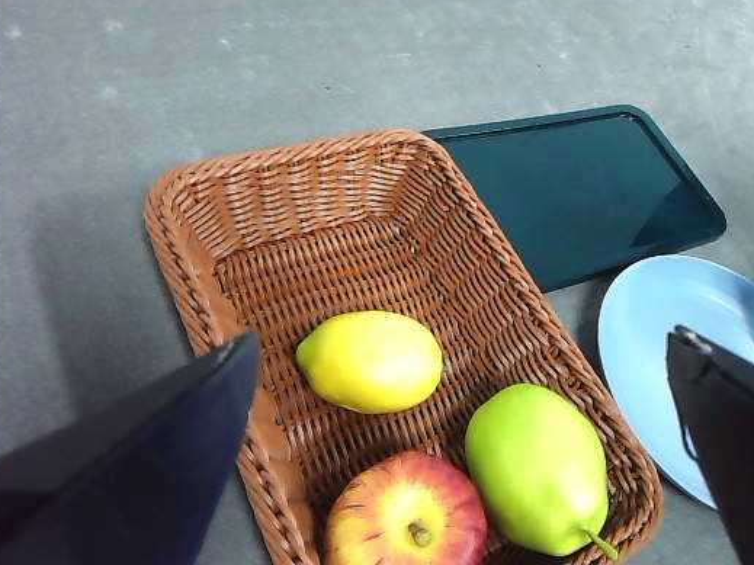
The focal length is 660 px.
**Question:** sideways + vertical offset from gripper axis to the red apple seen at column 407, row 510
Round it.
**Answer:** 3 centimeters left, 15 centimeters down

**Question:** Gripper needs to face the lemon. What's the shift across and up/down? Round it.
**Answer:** 5 centimeters left, 12 centimeters down

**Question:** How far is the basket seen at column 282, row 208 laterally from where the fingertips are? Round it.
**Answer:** 12 centimeters left

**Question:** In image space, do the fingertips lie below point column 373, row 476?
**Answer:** no

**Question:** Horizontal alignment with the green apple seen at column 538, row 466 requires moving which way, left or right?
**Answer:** right

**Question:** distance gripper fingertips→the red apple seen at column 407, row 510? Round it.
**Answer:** 20 centimeters

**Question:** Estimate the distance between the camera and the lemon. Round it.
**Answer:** 35 centimeters

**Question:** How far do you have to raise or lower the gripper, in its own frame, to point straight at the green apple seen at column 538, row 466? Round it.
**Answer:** 16 centimeters down

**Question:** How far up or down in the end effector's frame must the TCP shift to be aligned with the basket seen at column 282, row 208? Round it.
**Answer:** 7 centimeters down

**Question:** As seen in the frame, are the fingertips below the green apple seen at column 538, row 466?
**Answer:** no

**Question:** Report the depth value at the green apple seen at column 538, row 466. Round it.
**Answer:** 32 centimeters

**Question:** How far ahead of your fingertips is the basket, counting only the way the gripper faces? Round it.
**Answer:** 29 centimeters

